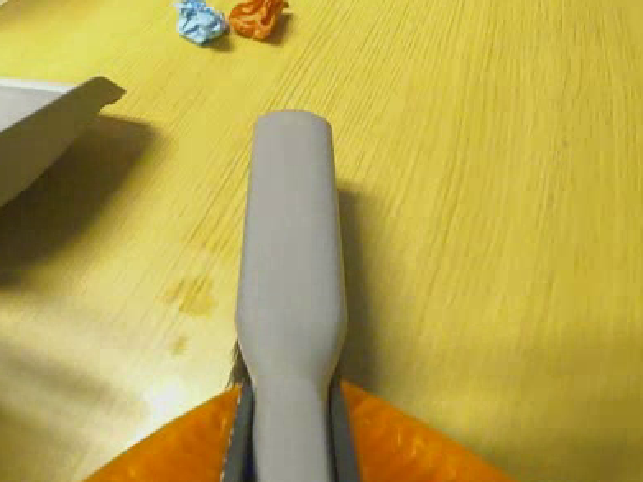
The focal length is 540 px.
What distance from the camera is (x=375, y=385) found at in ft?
0.770

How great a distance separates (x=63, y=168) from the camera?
0.299 meters

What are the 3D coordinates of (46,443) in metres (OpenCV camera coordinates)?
(-0.124, 0.113, 0.209)

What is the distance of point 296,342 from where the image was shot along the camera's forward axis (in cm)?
14.3

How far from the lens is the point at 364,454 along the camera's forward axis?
115 millimetres

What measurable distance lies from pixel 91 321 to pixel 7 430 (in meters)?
0.079

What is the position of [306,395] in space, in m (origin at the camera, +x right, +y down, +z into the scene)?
(-0.003, 0.046, 0.133)

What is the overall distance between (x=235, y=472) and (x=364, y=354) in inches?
5.63

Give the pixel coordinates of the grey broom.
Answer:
(290,250)

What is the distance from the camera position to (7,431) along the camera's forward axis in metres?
0.210

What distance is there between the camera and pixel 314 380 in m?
0.137

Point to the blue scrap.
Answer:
(199, 20)

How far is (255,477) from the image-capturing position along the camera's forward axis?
0.368ft

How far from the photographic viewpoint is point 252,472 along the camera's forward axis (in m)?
0.114

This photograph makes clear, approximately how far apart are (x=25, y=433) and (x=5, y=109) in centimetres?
21.9

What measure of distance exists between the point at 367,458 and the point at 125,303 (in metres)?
0.177
